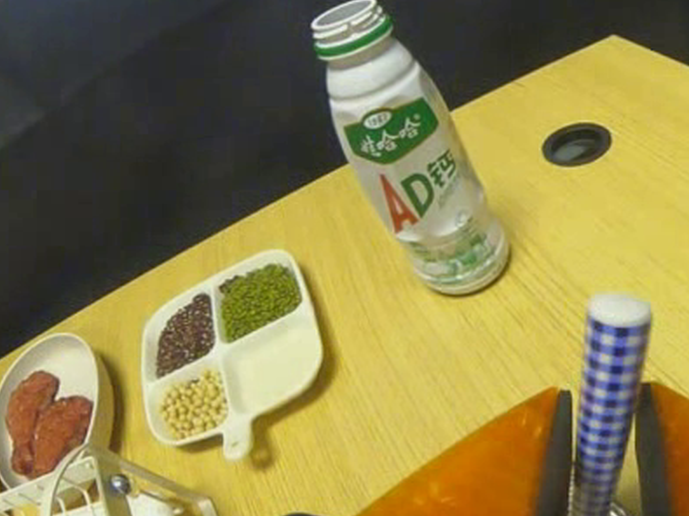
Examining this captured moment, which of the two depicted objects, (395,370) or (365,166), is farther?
(395,370)

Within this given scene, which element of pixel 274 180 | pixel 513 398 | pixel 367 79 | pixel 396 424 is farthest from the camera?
pixel 274 180

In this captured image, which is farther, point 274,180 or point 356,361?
point 274,180

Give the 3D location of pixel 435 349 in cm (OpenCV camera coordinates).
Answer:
(5.0, 6.1, 33.2)

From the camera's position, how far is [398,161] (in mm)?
279

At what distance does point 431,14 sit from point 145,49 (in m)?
0.335

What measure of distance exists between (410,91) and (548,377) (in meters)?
0.179

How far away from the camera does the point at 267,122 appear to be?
634mm

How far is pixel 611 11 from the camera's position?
2.060 feet

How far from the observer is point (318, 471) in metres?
0.309

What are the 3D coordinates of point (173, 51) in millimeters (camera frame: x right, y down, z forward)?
(-203, -229, 564)

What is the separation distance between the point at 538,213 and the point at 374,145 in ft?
0.515

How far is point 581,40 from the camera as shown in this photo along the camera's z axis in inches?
25.57

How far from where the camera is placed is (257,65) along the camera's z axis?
597 mm

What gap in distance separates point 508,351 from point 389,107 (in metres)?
0.162

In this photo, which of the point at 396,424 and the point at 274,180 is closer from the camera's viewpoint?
the point at 396,424

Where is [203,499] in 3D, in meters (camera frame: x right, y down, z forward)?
(-0.109, 0.171, 0.327)

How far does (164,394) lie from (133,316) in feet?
0.477

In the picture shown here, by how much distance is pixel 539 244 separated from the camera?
0.351m

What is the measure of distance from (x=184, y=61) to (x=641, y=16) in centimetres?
60.1

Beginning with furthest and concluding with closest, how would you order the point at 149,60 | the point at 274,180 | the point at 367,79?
the point at 274,180
the point at 149,60
the point at 367,79

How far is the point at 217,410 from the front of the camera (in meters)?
0.364

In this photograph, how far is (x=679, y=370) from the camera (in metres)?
0.239
